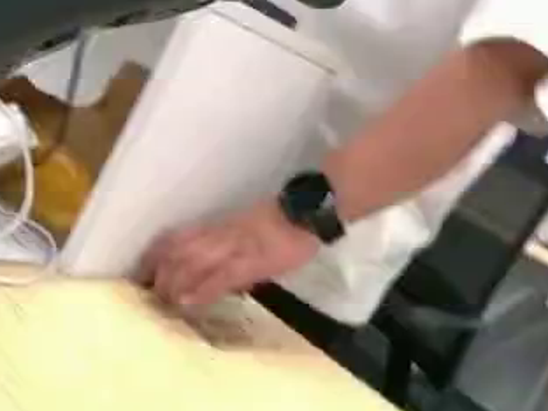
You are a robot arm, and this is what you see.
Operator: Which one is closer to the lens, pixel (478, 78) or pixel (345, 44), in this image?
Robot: Of the two, pixel (478, 78) and pixel (345, 44), the one nearest the camera is pixel (478, 78).
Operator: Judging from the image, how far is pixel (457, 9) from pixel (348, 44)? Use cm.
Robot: The direct distance between pixel (457, 9) and pixel (348, 44) works out to 12.0 cm.
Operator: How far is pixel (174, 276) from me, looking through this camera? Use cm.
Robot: Measured from the camera, pixel (174, 276) is 65.1 cm away.
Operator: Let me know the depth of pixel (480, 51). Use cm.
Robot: Relative to the camera, pixel (480, 51) sits at a depth of 62.1 cm.
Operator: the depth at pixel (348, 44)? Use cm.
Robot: From the lens, pixel (348, 44) is about 76.6 cm away.
